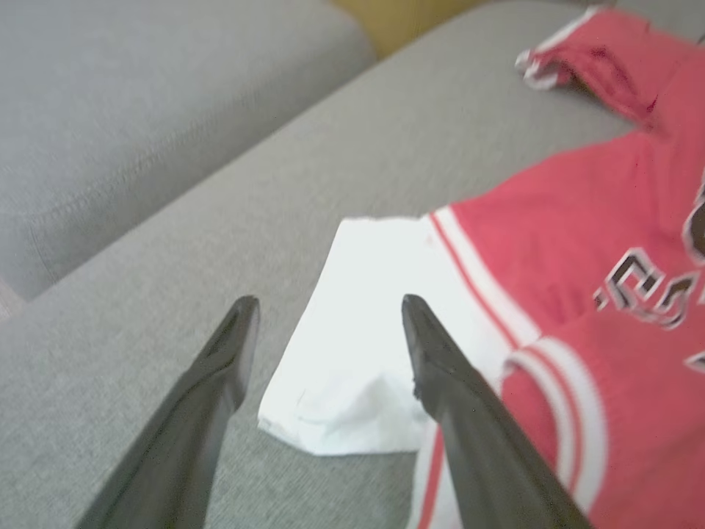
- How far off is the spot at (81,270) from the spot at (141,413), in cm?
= 12
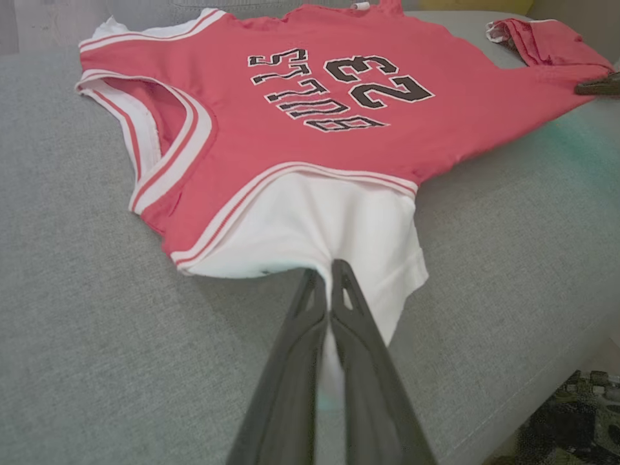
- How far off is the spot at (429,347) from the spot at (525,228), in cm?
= 15
